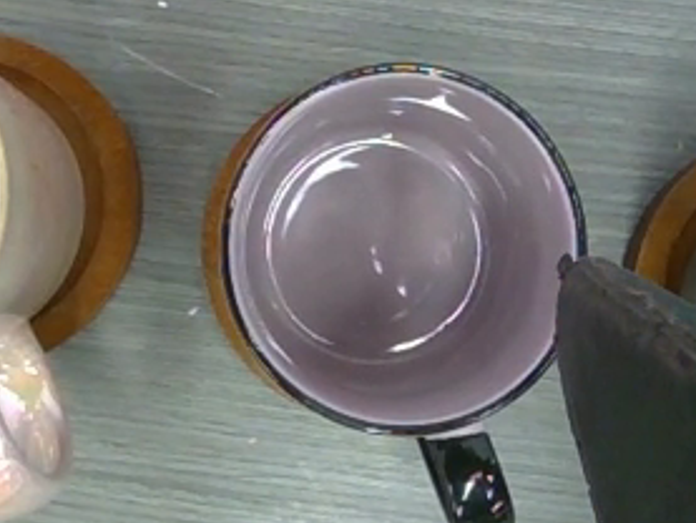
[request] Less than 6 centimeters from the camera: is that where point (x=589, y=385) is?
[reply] No
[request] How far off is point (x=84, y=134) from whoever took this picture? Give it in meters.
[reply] The camera is 0.338 meters from point (x=84, y=134).
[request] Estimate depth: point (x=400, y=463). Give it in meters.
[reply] The camera is 0.361 meters from point (x=400, y=463).
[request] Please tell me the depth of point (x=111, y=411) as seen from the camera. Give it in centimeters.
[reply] Roughly 35.3 centimeters.
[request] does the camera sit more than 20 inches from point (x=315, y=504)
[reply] No
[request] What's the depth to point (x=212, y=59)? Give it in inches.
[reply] Its depth is about 13.9 inches.
